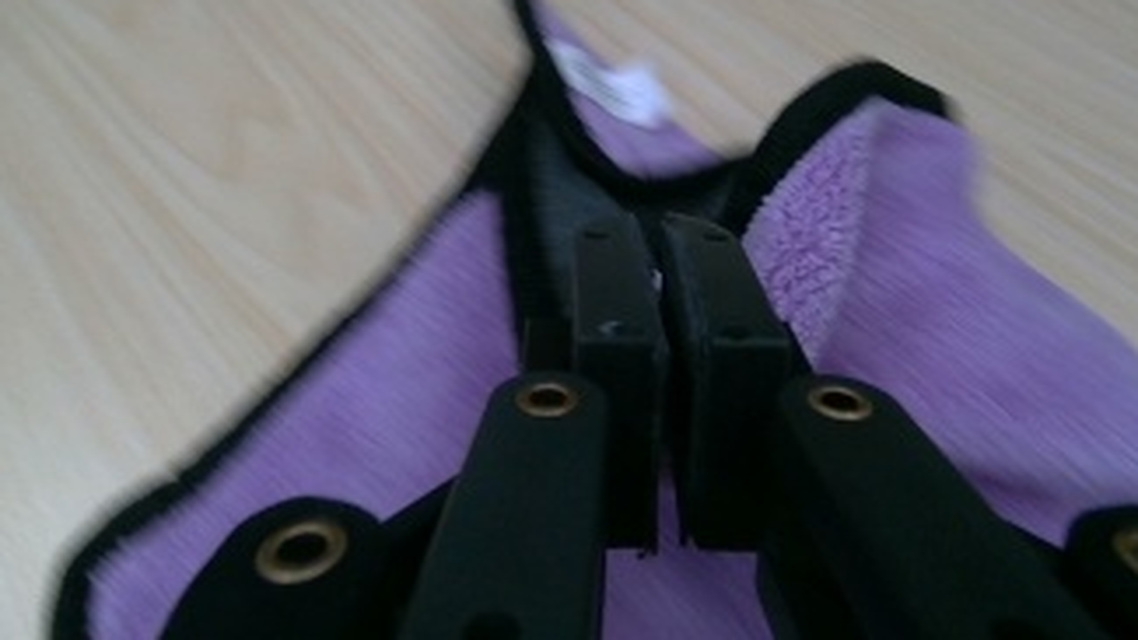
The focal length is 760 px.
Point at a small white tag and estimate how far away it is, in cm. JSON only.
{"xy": [621, 89], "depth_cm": 23.2}
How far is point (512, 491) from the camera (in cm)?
5.9
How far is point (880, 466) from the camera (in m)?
0.06
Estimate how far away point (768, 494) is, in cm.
7.6
